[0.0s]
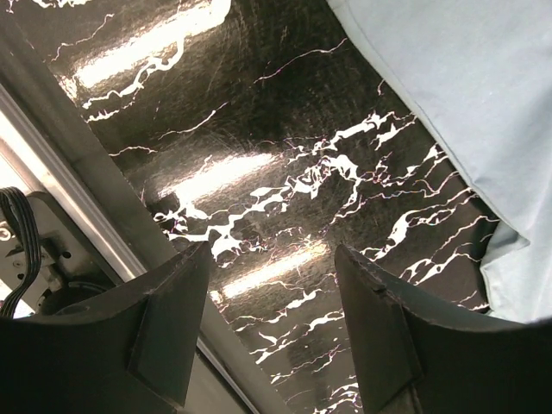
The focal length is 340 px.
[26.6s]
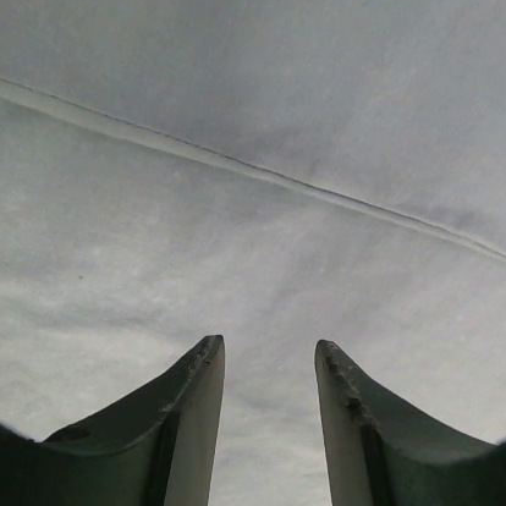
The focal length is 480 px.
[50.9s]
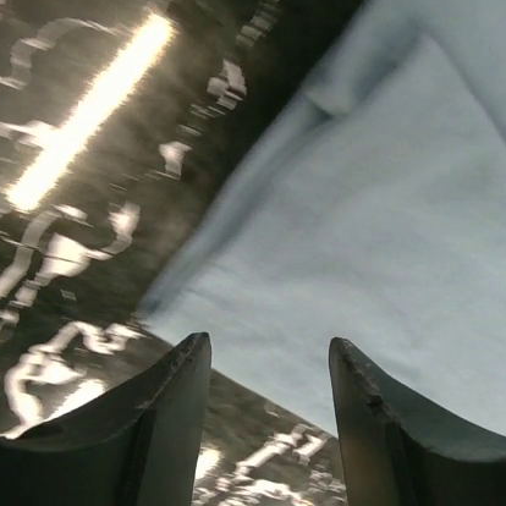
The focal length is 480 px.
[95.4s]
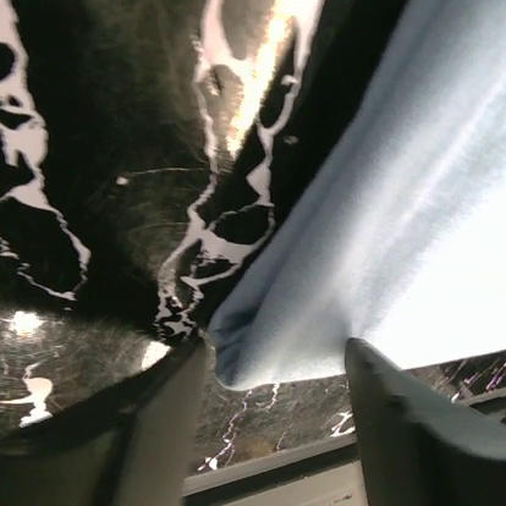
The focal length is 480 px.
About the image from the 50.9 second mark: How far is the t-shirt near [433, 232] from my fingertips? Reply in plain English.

I estimate 88 mm.

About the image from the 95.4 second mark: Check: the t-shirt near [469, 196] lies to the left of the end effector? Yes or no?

No

